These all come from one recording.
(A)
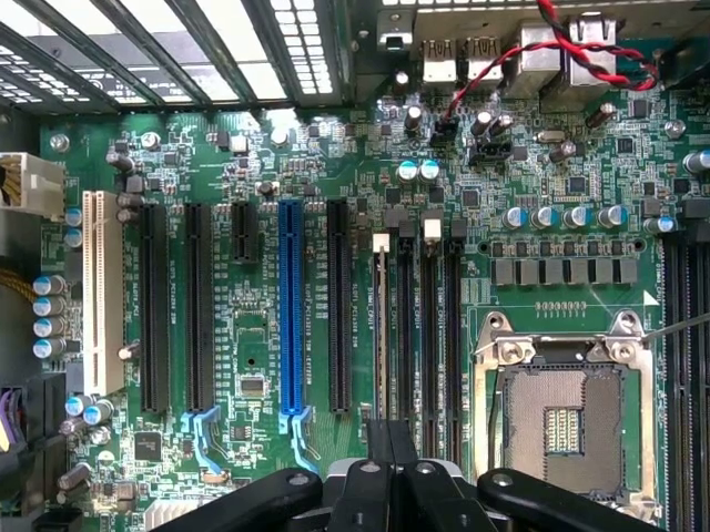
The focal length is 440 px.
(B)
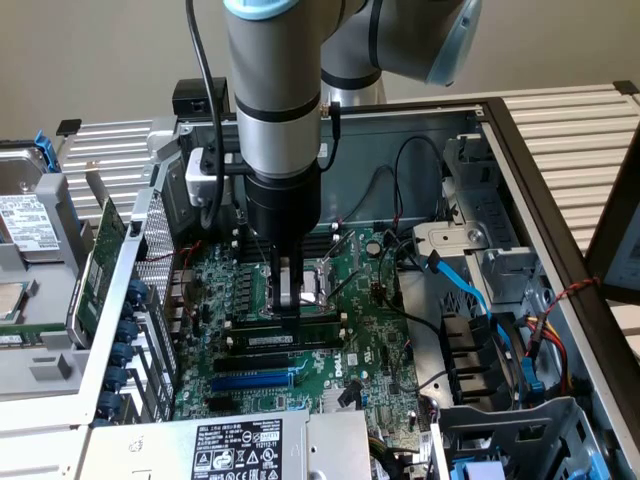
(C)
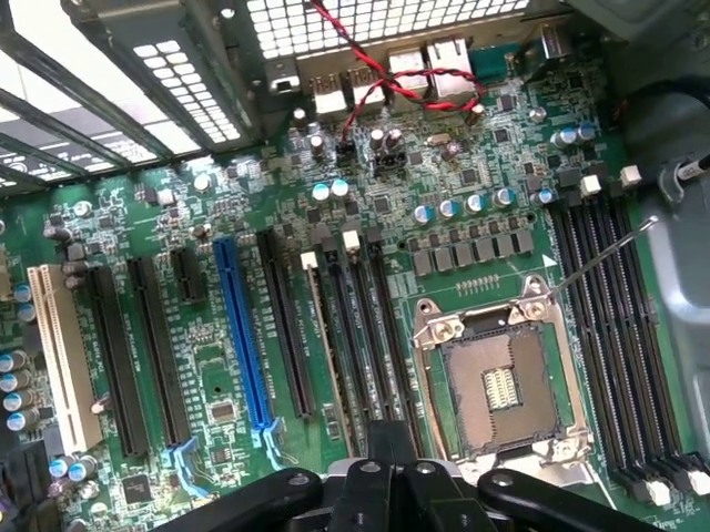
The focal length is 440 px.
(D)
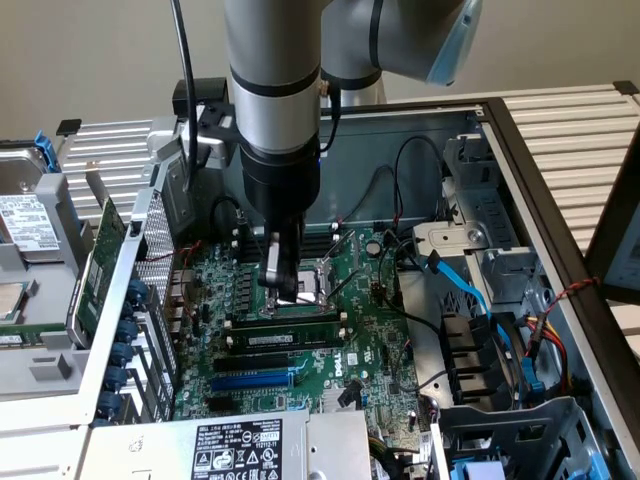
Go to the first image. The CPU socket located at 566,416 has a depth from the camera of one hundred eighty-eight millimetres.
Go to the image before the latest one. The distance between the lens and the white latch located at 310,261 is one hundred ninety-four millimetres.
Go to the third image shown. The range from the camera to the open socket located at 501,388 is two hundred sixteen millimetres.
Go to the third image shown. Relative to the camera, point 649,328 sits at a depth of two hundred fifteen millimetres.
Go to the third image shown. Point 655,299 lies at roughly two hundred nineteen millimetres from the camera.
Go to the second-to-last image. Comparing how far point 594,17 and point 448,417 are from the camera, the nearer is point 594,17.
